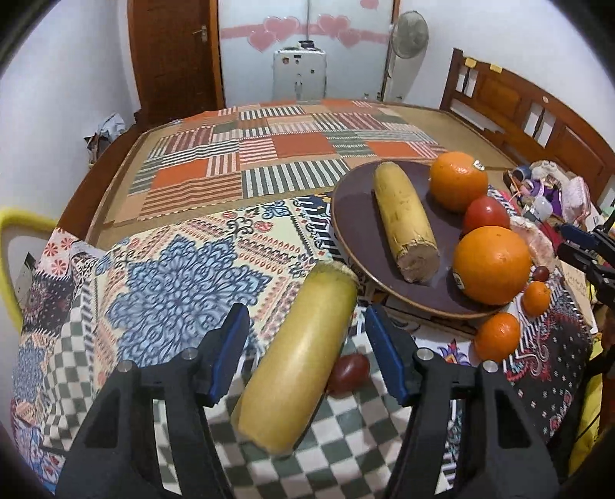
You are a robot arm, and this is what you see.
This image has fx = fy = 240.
Question: From the camera, how far is point [394, 70]? In inches, please.
Answer: 59.5

Question: How much extra distance from the camera does point [229, 151] have compared with point [190, 235]? In inches, please.
Answer: 18.7

Question: If you measured from the camera, how much farther would point [152, 204] be than point [270, 325]? In inches, please.
Answer: 14.2

Question: Could you tell me how far apart point [152, 204] and point [160, 162] really are? In inches, please.
Answer: 9.7

Question: What's the distance between point [270, 325] and point [229, 151]? In inches, please.
Answer: 26.7

Question: From this vantage point, how far off is point [160, 162]? In inches, please.
Answer: 25.7

Question: how about point [303, 392], is it farther than 2.2 inches from the camera
(Y/N)
Answer: Y

